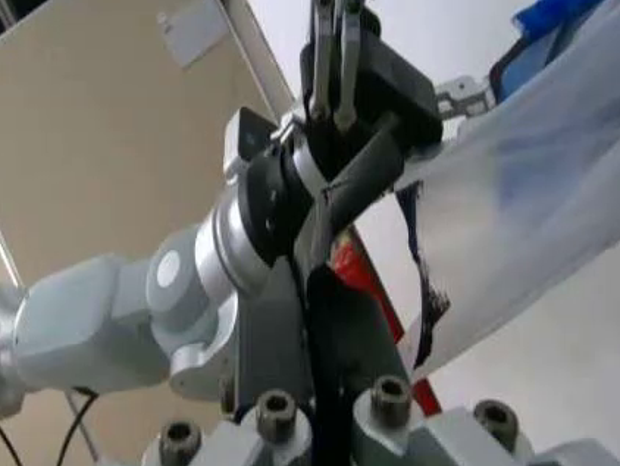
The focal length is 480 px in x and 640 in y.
- So how far away from us is pixel <288, 300> in this picture in millimeters? No need to be exact. Reply in plain English.
- The distance from the camera to pixel <288, 300> is 121 millimeters.
- Of pixel <31, 225> and pixel <306, 352>, which one is farther from the camera? Reply in plain English.
- Of pixel <306, 352> and pixel <31, 225>, the more distant from the viewpoint is pixel <31, 225>.
- Pixel <107, 218> from pixel <31, 225>, distance in millimeters? No need to be exact. Reply in plain English.
- A string stretched from pixel <107, 218> to pixel <31, 225> would measure 345 millimeters.
